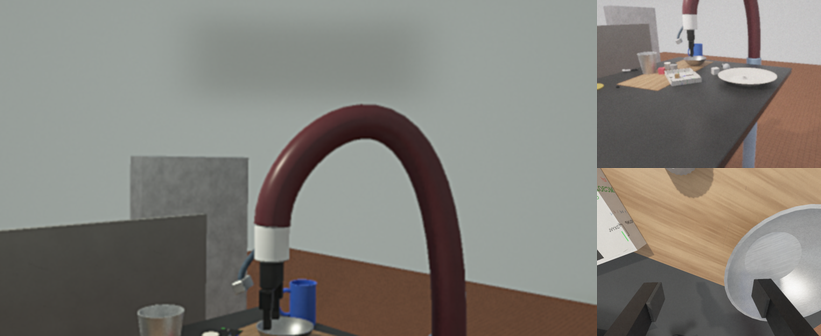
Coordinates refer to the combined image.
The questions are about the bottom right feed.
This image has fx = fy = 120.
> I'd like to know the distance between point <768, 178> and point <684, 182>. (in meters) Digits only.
0.083
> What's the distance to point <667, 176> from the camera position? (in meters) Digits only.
0.113
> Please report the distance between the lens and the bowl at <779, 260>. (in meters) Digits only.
0.147
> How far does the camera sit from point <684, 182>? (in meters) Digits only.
0.115
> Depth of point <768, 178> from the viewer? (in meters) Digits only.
0.114
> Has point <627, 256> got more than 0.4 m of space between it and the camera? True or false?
False.
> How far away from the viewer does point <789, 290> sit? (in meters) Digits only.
0.152
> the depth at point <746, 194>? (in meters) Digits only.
0.120
